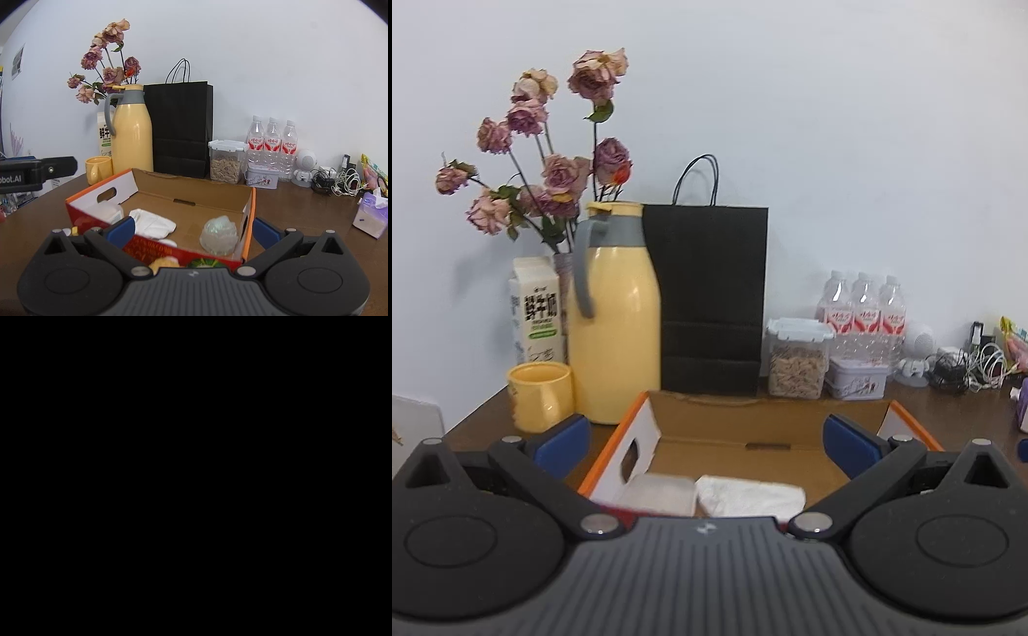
<question>Estimate how far from the lens the white folded cloth near (152, 222) is.</question>
<answer>34.9 centimetres</answer>
<question>Say whether the surface at (191, 208) is located less than 28 centimetres from the camera that shot this.</question>
<answer>no</answer>
<question>Is the yellow thermos jug near (132, 136) less than 40 centimetres from the camera?</question>
<answer>no</answer>
<question>what depth is the open cardboard box near (194, 191) at</question>
<answer>43.6 centimetres</answer>
<question>What's the as-the-crow-flies distance from the surface at (184, 124) to the open cardboard box near (194, 191)?</question>
<answer>26.2 centimetres</answer>
<question>Give the depth of the milk carton near (104, 136) relative to the camera.</question>
<answer>61.1 centimetres</answer>
<question>distance from camera to the yellow mug near (97, 169)?</question>
<answer>49.4 centimetres</answer>
<question>Range to the tin near (262, 178)?</question>
<answer>54.9 centimetres</answer>
